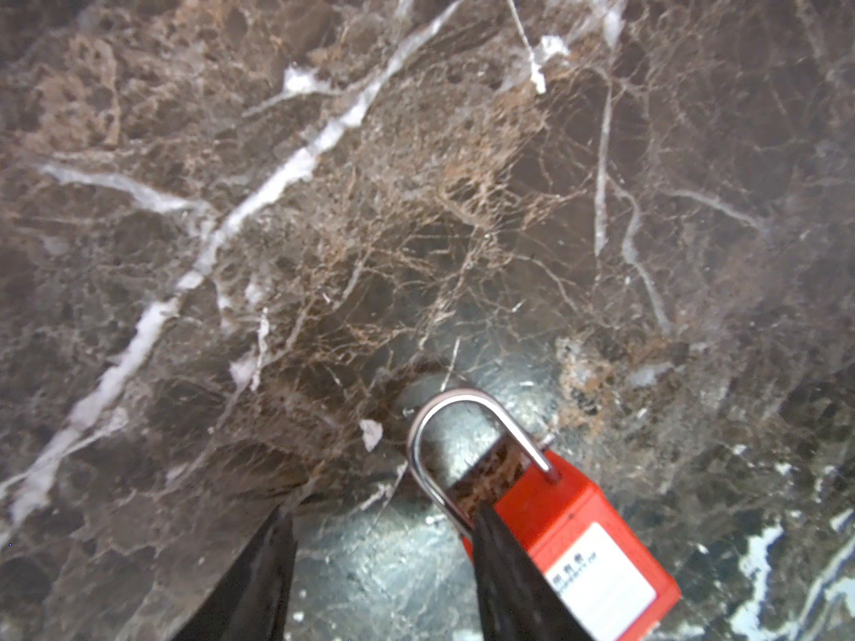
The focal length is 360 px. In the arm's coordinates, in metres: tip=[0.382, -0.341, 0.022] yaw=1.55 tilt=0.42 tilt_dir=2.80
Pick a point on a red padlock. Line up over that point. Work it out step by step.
Red padlock: pixel (613, 586)
Where the gripper would land: (371, 502)
Offset right in the picture ≈ 0.063 m
Offset up in the picture ≈ -0.017 m
Picture right, in the arm's axes = (cos(yaw), sin(yaw)) = (cos(1.55), sin(1.55)) = (0.021, 1.000)
Picture up, in the arm's axes = (-sin(yaw), cos(yaw)) = (-1.000, 0.021)
Move = offset right × picture right + offset up × picture up = 0.063 × (0.021, 1.000) + (-0.017) × (-1.000, 0.021) = (0.018, 0.063) m
Target = tip + move = (0.382, -0.341) + (0.018, 0.063) = (0.400, -0.278) m
Length of the move = √(0.018² + 0.063²) = 0.066 m
Already lined up (within 0.02 m)? 0.066 ≥ 0.02, so no
